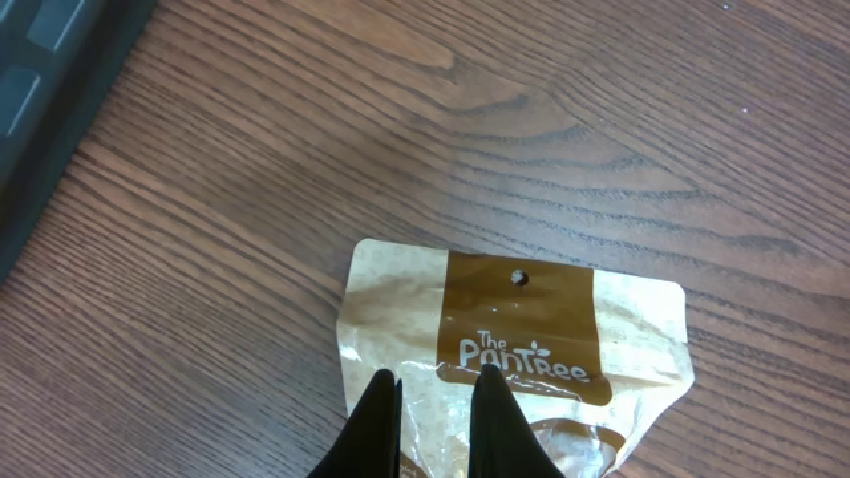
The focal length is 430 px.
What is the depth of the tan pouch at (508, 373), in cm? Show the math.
True size ≈ 14.7 cm
Opposite edges: (340, 352), (680, 396)
Apparent size = √((680 - 340)² + (396 - 352)²) = 343 px
Depth = focal length × true size / apparent size = 430 × 14.7 / 343 = 18.4 cm
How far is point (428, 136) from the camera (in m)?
0.208
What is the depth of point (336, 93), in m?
0.209
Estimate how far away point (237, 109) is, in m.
0.210
